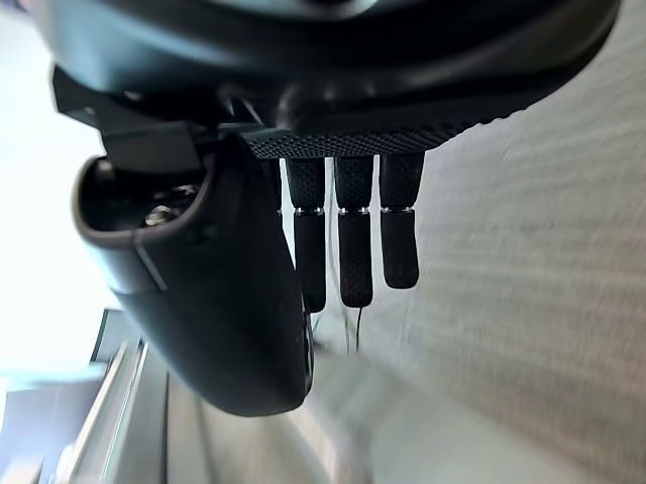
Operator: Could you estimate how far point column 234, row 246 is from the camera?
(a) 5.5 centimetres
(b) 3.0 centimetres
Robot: a
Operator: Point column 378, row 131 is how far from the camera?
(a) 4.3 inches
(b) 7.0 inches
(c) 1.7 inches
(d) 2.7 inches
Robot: d
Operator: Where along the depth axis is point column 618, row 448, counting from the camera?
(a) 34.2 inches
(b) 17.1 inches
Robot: b
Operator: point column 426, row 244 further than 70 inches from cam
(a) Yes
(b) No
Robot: b
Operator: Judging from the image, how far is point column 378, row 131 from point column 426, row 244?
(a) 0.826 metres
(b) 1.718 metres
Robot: a
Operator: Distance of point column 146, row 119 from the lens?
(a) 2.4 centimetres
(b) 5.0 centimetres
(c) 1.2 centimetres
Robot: b
